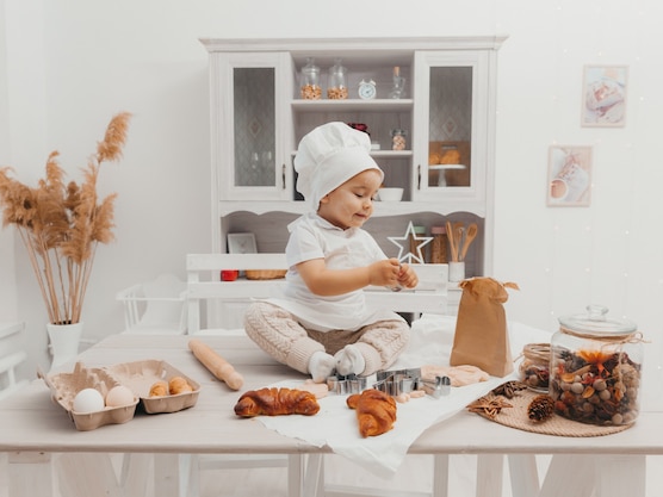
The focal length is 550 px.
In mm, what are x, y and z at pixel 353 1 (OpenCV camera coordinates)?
(115, -1283, 2835)

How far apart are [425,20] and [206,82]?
119 cm

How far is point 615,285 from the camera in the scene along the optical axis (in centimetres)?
290

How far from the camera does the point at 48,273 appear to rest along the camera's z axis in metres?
2.68

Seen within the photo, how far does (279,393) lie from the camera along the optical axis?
88 cm

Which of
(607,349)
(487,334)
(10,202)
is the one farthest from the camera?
(10,202)

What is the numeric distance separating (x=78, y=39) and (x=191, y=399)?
2.66 metres

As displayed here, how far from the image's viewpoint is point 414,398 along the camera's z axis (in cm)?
93

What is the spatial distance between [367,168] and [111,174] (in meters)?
2.20

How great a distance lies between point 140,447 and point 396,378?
440mm

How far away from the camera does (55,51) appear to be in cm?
290

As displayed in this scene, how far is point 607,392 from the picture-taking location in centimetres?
82

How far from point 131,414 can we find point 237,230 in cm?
211

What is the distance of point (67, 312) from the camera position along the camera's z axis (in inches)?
107

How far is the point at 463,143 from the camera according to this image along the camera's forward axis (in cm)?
254

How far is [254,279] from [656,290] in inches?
83.3

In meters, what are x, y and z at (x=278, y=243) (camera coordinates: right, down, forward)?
(-0.29, -0.03, 2.95)

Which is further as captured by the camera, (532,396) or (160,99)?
(160,99)

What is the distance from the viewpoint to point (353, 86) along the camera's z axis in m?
2.83

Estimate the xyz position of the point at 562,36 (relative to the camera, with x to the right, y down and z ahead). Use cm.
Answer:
(119, -110, 281)

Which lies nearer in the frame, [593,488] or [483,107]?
[593,488]

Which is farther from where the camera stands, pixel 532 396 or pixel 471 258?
pixel 471 258

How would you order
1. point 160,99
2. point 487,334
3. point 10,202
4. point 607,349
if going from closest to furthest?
1. point 607,349
2. point 487,334
3. point 10,202
4. point 160,99
